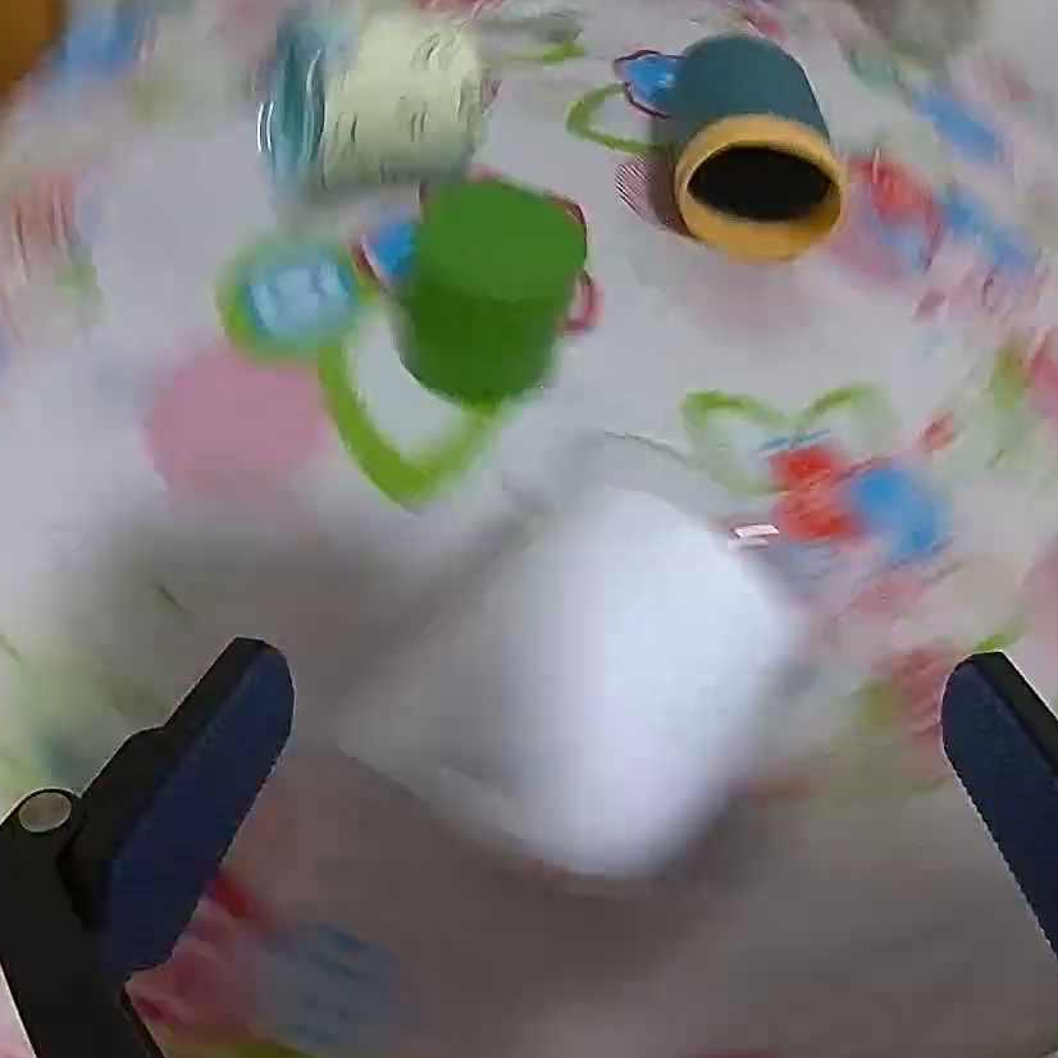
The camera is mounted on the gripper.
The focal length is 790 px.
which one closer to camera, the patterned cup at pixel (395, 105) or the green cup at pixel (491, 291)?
The green cup
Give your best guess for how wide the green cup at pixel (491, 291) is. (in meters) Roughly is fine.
~0.05m
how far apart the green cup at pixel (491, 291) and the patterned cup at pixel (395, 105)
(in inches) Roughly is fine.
~3in
